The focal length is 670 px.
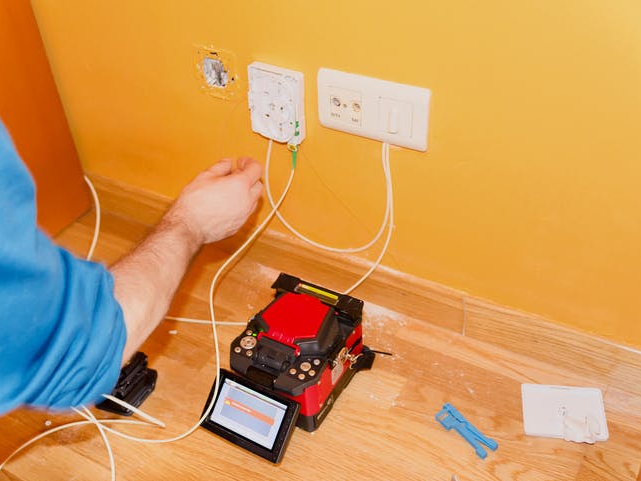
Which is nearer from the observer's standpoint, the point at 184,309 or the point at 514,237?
the point at 514,237

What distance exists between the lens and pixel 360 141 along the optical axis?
3.09ft

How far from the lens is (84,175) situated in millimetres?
1289

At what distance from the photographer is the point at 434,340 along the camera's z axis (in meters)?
1.00

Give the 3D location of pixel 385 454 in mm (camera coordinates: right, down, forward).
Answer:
(82, 270, 853)

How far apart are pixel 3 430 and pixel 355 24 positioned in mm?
714

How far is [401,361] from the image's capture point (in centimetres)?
97

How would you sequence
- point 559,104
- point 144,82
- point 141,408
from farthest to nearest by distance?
point 144,82, point 141,408, point 559,104

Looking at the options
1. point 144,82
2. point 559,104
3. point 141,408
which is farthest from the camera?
point 144,82

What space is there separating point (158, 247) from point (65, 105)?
60 cm

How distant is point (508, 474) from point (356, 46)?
22.2 inches

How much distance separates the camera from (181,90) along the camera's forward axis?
1.06 meters

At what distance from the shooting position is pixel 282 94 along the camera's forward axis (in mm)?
949

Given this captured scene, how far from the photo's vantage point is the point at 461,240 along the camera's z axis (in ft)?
3.11

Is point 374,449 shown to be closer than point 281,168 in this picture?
Yes

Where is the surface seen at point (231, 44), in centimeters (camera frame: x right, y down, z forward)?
(-13, -28, 97)

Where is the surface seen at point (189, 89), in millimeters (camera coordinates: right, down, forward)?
(-206, -237, 1056)

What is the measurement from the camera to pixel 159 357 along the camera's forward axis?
997mm

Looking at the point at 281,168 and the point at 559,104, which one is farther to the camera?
the point at 281,168

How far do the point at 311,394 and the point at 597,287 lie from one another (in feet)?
1.30

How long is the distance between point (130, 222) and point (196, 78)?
356 millimetres

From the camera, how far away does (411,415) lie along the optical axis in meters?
0.90

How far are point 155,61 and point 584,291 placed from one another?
72cm
